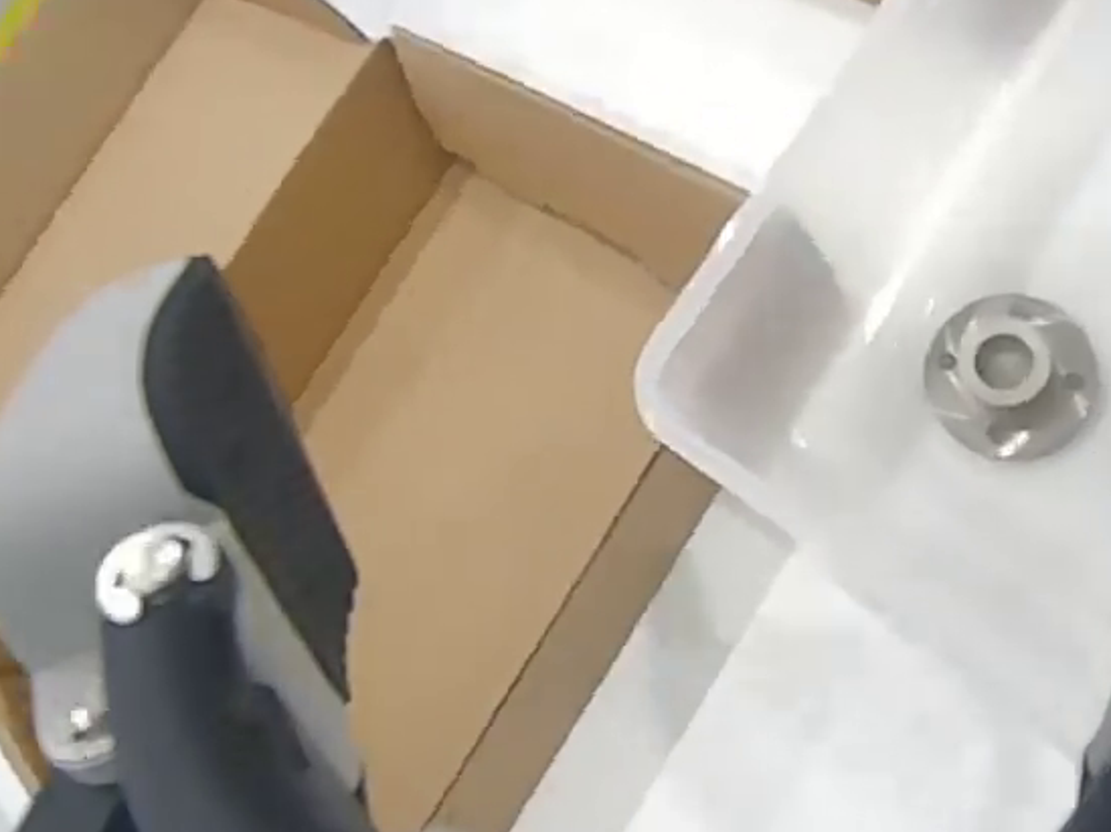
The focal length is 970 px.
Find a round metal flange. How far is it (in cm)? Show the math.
Pixel: (1010, 375)
Opposite edges: (923, 378), (1099, 378)
Apparent span = 1099 - 923 = 176 px
True span: about 5.5 cm
Distance = focal length * true span / apparent span = 970 * 5.5 / 176 = 30.3 cm
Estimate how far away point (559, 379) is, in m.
0.388
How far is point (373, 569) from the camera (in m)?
0.391
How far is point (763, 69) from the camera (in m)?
0.399
